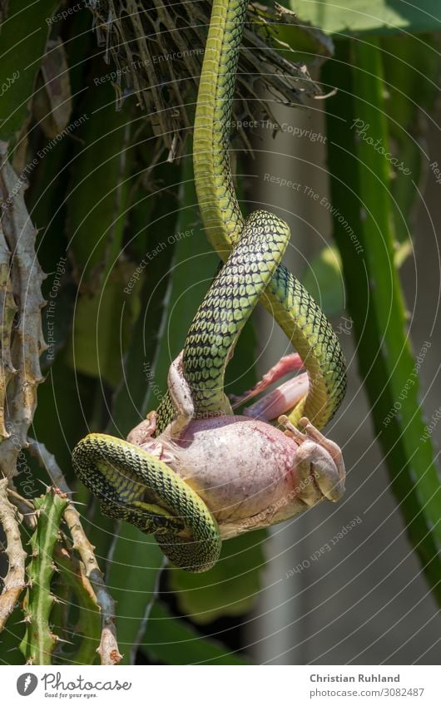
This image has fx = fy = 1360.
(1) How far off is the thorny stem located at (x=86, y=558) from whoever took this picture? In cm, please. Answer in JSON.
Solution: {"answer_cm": 48}
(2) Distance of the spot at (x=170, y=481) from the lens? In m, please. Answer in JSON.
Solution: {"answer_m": 0.43}
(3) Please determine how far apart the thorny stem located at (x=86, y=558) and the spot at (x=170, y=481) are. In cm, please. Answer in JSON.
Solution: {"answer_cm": 6}
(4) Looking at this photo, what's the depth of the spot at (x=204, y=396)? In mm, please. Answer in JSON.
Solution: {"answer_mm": 444}
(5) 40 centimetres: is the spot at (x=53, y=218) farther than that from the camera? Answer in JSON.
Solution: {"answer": true}
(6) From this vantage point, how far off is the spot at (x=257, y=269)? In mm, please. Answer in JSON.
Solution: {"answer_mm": 451}
